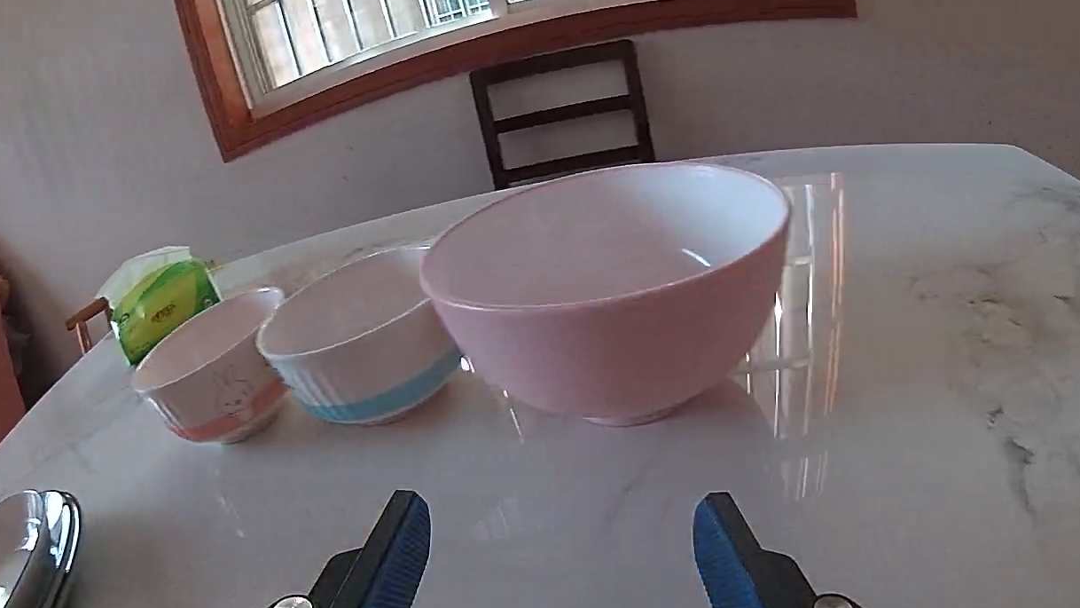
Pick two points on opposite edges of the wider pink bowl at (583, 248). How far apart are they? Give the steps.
Actual size ≈ 11.4 cm
Edge pixels: (453, 337), (784, 255)
Apparent size = √((784 − 453)² + (337 − 255)²) = 341 px
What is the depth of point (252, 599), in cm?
18.6
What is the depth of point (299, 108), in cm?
106.5
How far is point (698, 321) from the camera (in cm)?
15.5
